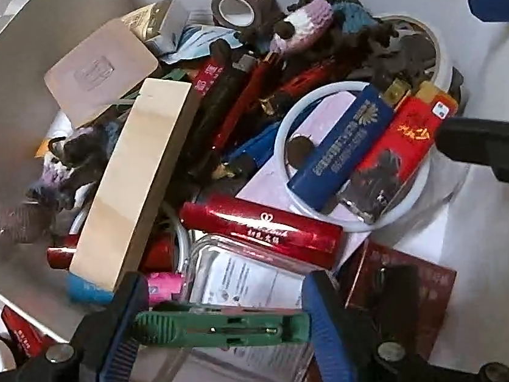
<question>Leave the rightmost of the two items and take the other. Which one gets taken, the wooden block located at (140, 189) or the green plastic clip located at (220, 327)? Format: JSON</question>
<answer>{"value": "the wooden block"}</answer>
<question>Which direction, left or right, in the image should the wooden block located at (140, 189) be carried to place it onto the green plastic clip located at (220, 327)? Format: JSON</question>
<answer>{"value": "right"}</answer>
